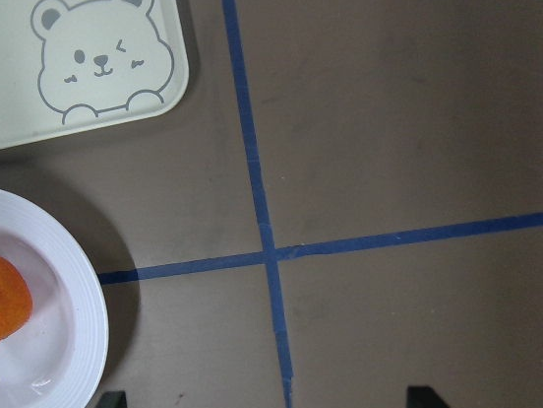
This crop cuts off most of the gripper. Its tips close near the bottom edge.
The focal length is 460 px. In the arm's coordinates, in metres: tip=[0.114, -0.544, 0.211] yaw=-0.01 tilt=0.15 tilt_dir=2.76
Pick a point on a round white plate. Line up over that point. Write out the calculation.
Round white plate: pixel (8, 395)
Spot straight below the gripper: (284, 289)
Offset right in the image ≈ -0.243 m
Offset up in the image ≈ -0.094 m
Image right, in the arm's axes = (cos(yaw), sin(yaw)) = (cos(-0.01), sin(-0.01)) = (1.000, -0.010)
Image up, in the arm's axes = (-sin(yaw), cos(yaw)) = (0.010, 1.000)
Move = offset right × image right + offset up × image up = -0.243 × (1.000, -0.010) + (-0.094) × (0.010, 1.000) = (-0.244, -0.092) m
Target = tip + move = (0.114, -0.544) + (-0.244, -0.092) = (-0.130, -0.636) m
Distance to move = √((-0.244)² + (-0.092)²) = 0.261 m
Already lined up (within 0.02 m)? 0.261 ≥ 0.02, so no
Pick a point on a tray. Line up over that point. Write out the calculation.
Tray: pixel (13, 71)
Spot straight below the gripper: (284, 289)
Offset right in the image ≈ -0.218 m
Offset up in the image ≈ 0.183 m
Image right, in the arm's axes = (cos(yaw), sin(yaw)) = (cos(-0.01), sin(-0.01)) = (1.000, -0.010)
Image up, in the arm's axes = (-sin(yaw), cos(yaw)) = (0.010, 1.000)
Move = offset right × image right + offset up × image up = -0.218 × (1.000, -0.010) + 0.183 × (0.010, 1.000) = (-0.216, 0.185) m
Target = tip + move = (0.114, -0.544) + (-0.216, 0.185) = (-0.102, -0.359) m
Distance to move = √((-0.216)² + 0.185²) = 0.284 m
Already lined up (within 0.02 m)? 0.284 ≥ 0.02, so no
